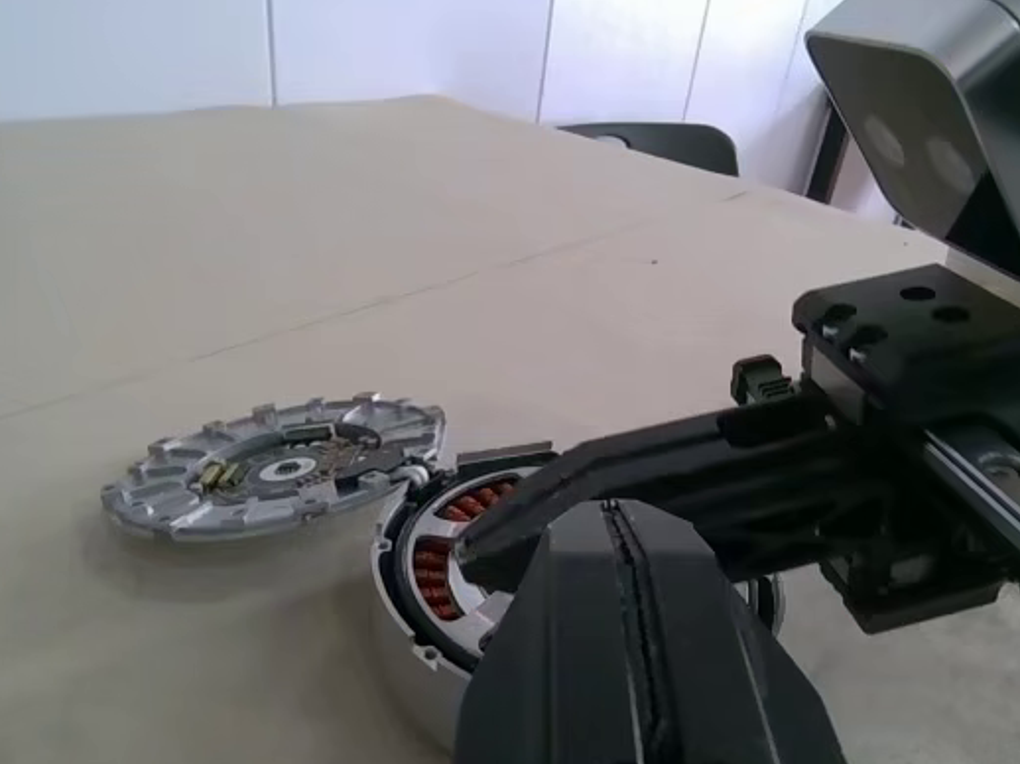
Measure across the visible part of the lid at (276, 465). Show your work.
Real size ≈ 8.9 cm
Endpoints: (114, 520), (441, 411)
Size in pixels = √((441 - 114)² + (520 - 411)²) = 345 px
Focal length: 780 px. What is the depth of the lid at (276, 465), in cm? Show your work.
Depth = focal length × real size / size in pixels = 780 × 8.9 / 345 = 20.1 cm
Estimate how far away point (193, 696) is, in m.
0.155
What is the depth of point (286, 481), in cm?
19.7
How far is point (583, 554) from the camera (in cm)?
7.8
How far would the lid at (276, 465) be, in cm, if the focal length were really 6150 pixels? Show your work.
Depth = focal length × real size / size in pixels = 6150 × 8.9 / 345 = 158.7 cm
